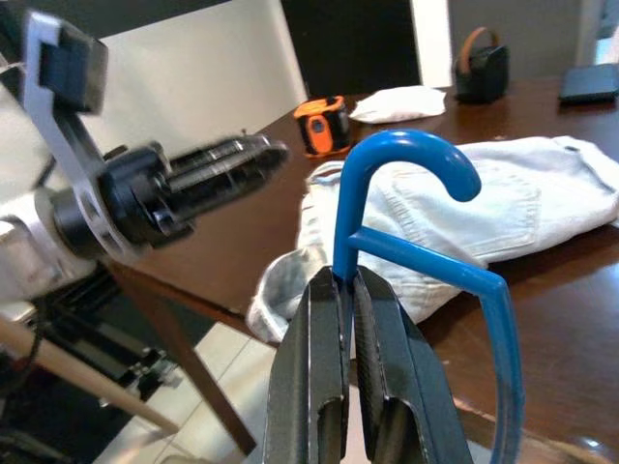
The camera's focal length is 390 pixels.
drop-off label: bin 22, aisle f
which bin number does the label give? bin 22
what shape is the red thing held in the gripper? it's blue, not red, and it's hook-shaped
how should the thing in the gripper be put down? lower it slowly onto a clear, flat spot and open the jaws only once it's resting steadily.
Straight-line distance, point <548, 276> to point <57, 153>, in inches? About 13.4 in
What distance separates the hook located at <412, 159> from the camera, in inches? About 3.3 in
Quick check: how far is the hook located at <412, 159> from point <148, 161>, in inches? About 6.7 in
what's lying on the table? pale jeans, an orange and black gadget, a white cloth, a black thing with a brown handle, a dark flat object
